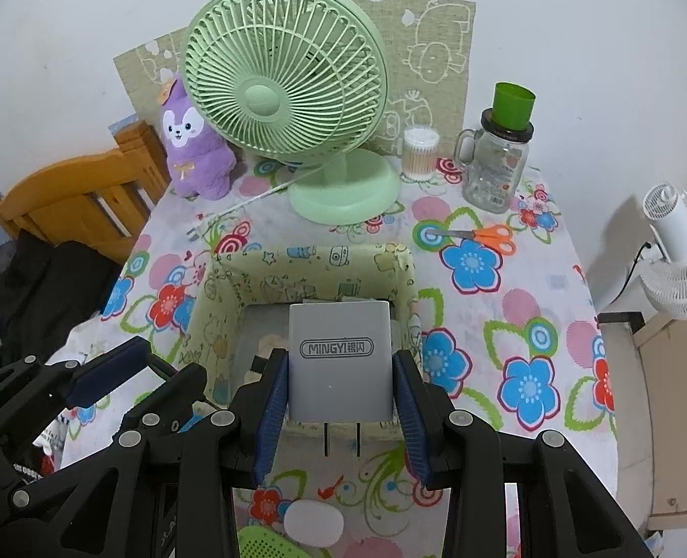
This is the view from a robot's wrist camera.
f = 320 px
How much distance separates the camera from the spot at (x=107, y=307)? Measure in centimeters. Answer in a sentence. The estimated depth of the spot at (x=107, y=307) from the camera is 39.5 cm.
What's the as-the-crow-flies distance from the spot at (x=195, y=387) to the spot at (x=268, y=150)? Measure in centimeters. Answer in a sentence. distance from the spot at (x=195, y=387) to the spot at (x=268, y=150) is roughly 26.9 cm
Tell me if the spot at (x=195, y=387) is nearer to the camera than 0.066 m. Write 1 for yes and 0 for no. 0
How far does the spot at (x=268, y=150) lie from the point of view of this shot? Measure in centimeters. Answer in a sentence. From where the picture was taken, the spot at (x=268, y=150) is about 31.8 cm away.
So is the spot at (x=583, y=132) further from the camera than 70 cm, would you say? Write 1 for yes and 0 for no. 0
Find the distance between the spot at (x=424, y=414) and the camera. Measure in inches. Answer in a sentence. The distance from the camera to the spot at (x=424, y=414) is 3.1 in.
